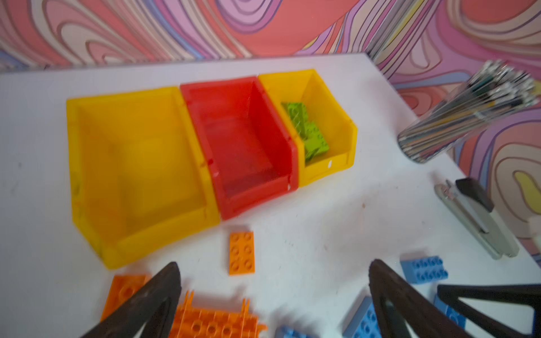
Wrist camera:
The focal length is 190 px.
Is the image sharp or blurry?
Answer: Somewhat blurry
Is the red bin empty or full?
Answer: Empty
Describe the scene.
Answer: A white table holds a row of yellow and red plastic bins, with orange and blue toy bricks scattered in front of them. Dark gripper fingers reach in at the bottom, and a bundle of thin sticks and a grey tool lie on the right. A colorful swirly pattern fills the background.
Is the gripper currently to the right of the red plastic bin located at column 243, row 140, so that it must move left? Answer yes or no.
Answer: yes
